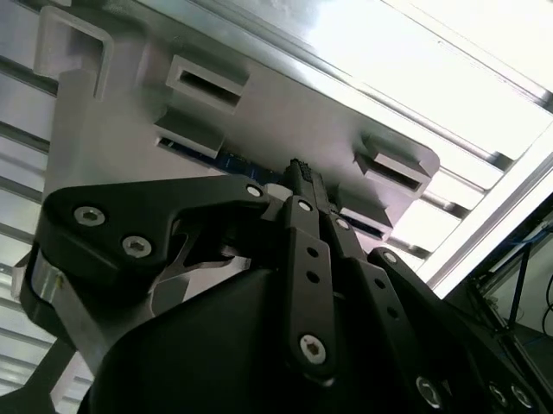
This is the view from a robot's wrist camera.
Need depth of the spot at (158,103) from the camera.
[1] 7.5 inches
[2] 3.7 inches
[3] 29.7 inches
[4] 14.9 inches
1
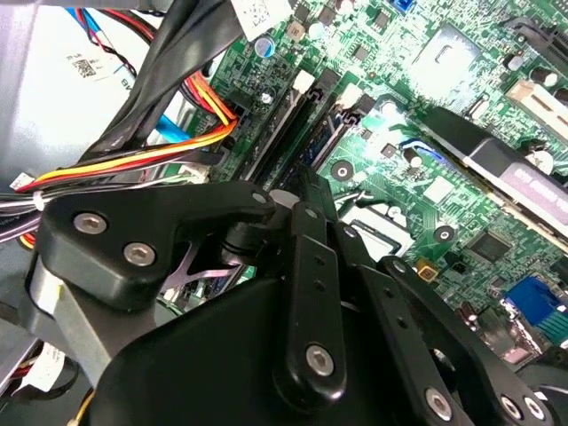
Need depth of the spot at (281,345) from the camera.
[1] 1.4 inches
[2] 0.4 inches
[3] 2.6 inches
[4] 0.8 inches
3
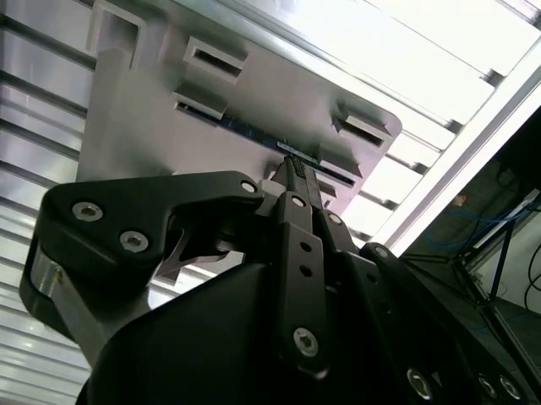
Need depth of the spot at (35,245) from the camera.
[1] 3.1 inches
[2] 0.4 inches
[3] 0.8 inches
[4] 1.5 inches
1
